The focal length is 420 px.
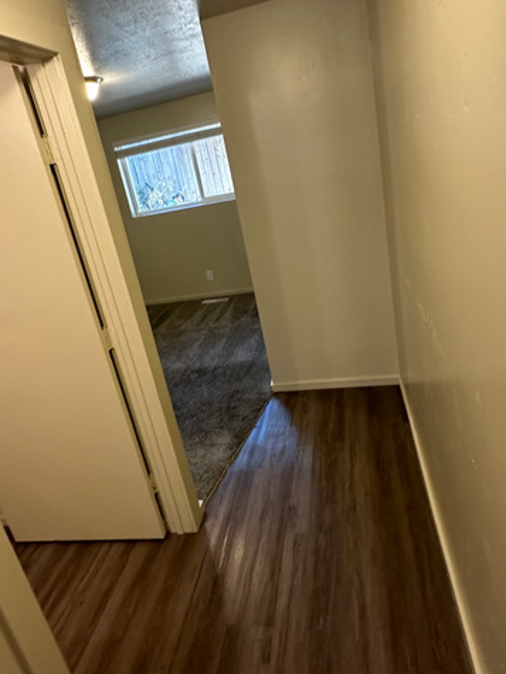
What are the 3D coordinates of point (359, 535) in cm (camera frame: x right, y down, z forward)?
(44, 82, 184)

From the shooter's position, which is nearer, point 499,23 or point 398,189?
point 499,23

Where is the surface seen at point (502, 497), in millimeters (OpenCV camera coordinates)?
(503, 319, 893)

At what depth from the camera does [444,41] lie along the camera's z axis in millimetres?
825

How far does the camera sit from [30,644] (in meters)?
1.04

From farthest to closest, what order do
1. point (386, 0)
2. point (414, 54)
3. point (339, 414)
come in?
point (339, 414) > point (386, 0) > point (414, 54)

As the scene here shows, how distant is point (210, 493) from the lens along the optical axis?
223 centimetres

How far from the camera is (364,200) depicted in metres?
2.41

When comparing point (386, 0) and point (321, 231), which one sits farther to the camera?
point (321, 231)

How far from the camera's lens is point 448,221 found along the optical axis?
1.01 metres

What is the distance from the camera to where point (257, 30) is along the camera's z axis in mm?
2137

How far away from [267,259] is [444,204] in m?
1.71

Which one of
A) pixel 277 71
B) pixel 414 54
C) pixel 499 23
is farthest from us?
pixel 277 71

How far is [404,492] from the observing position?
2.00 metres

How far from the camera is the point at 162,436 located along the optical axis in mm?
1841

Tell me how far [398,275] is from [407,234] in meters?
0.51

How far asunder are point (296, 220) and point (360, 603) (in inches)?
75.9

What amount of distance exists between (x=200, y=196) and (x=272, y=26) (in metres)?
2.97

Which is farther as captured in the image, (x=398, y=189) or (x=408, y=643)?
(x=398, y=189)

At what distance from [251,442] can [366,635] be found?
1.19 meters

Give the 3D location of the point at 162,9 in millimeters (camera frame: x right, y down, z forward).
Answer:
(-454, -1644, 1948)

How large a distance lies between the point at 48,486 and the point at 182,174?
13.1ft

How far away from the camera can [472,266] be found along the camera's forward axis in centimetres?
87
